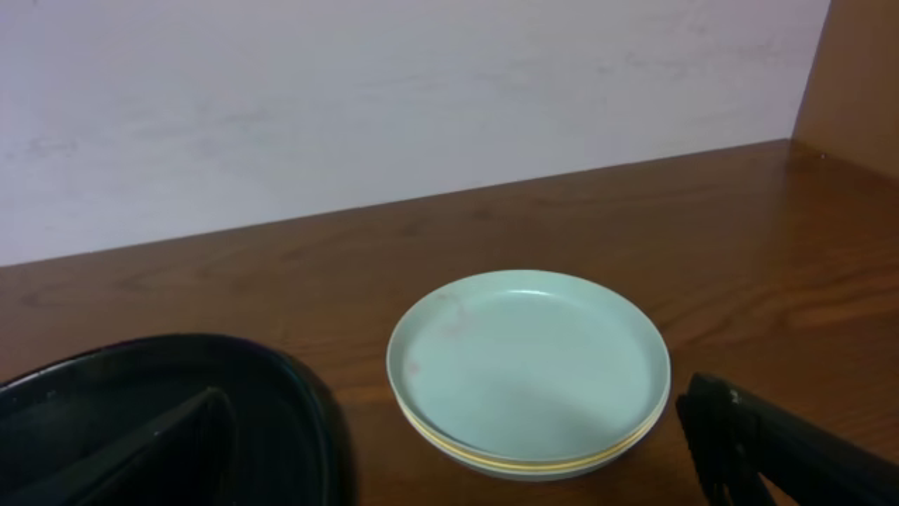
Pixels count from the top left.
Query: how far in front of the tool tip is the pale mint plate at (528, 367), along the approach
(Unit: centimeters) Digits only.
Result: 19.3
Query: Relative to the gripper, how far over to the left or right is the pale mint plate at (528, 367) in centimeters? Digits only. Positive means left.
Result: -5.9
